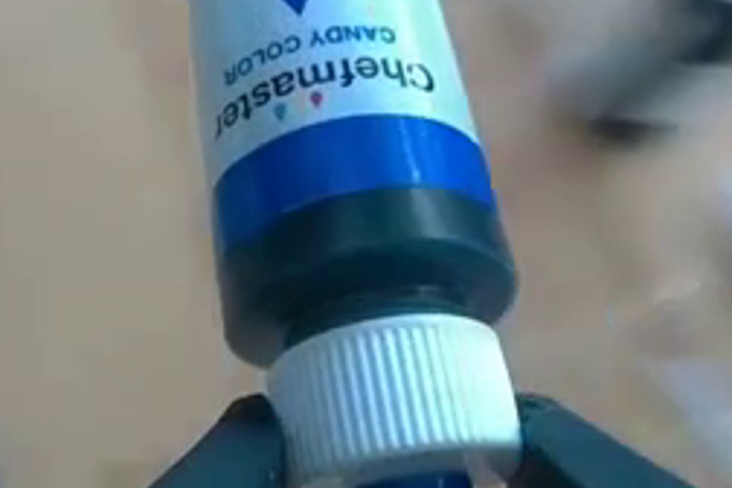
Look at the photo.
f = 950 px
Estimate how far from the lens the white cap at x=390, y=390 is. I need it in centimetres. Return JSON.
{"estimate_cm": 9.5}
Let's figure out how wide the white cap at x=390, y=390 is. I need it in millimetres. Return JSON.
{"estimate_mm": 16}
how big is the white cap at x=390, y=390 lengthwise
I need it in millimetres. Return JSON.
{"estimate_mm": 24}
